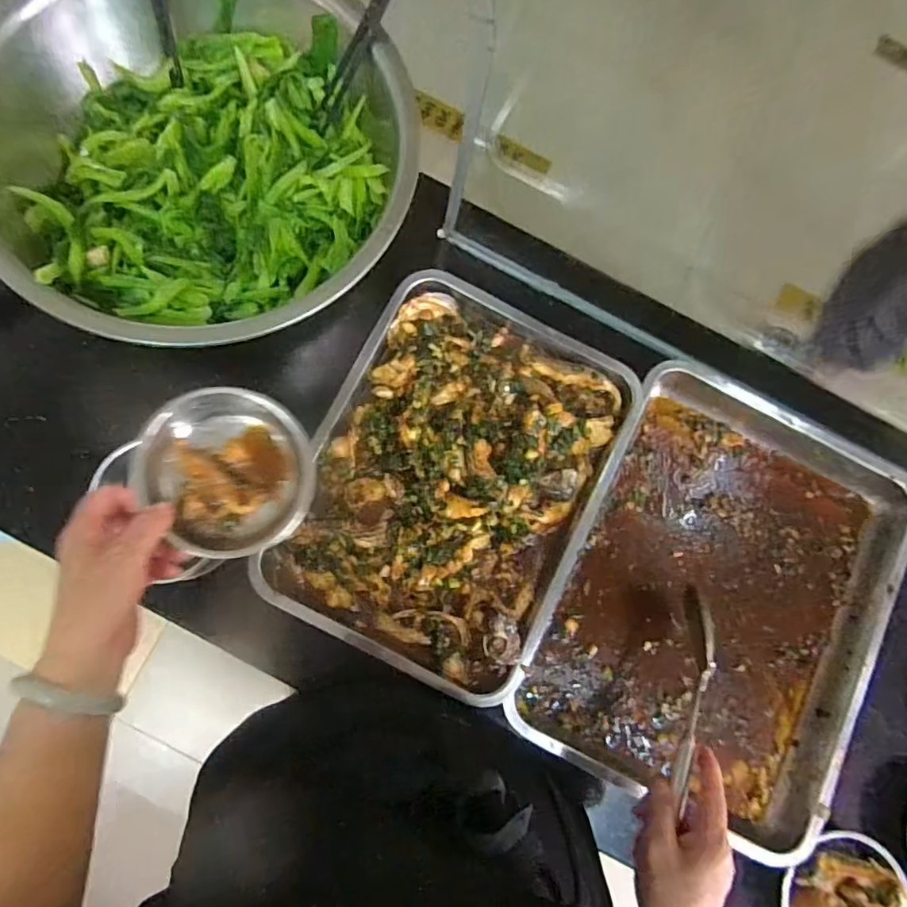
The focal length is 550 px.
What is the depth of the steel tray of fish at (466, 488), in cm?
58.1
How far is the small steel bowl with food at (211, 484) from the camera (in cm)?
46.0
